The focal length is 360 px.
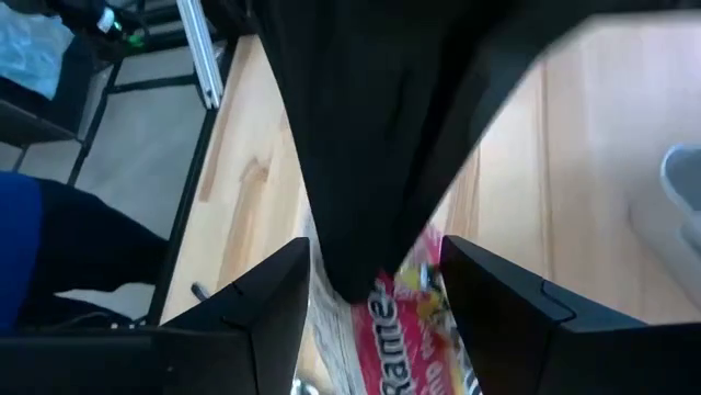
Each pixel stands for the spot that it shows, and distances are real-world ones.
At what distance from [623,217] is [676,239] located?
0.056 m

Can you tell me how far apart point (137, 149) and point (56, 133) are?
0.537 meters

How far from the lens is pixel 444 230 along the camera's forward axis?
312 mm

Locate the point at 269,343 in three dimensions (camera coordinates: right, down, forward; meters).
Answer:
(-0.015, 0.028, 0.068)

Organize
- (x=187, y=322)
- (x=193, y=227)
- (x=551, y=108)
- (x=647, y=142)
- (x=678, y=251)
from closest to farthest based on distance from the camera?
1. (x=187, y=322)
2. (x=678, y=251)
3. (x=647, y=142)
4. (x=551, y=108)
5. (x=193, y=227)

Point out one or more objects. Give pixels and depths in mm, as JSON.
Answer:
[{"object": "packet", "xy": [411, 313], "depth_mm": 89}]

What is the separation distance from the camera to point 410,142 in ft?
0.204

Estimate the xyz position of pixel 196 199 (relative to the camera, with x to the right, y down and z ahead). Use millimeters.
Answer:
(-179, 4, 421)

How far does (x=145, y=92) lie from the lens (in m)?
1.870

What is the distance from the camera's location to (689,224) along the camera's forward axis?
0.190m

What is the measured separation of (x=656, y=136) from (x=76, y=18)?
713mm

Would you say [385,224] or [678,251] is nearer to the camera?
[385,224]

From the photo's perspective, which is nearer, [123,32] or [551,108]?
[551,108]

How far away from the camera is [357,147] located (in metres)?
0.062

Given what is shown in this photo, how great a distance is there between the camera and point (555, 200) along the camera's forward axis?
0.290 m

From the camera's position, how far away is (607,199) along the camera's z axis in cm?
27.8

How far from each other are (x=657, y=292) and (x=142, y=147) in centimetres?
192.5

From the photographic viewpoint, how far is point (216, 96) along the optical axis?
461 millimetres
